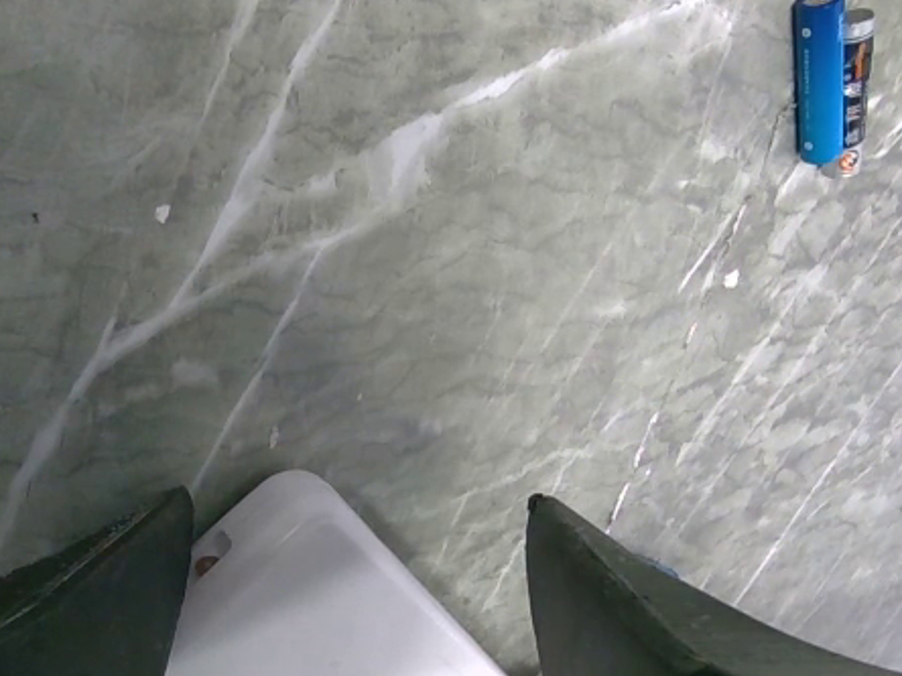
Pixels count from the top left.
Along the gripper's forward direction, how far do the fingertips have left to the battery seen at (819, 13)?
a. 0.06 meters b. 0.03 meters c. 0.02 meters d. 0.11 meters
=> d.
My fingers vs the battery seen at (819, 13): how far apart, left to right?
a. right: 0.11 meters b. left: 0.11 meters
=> a.
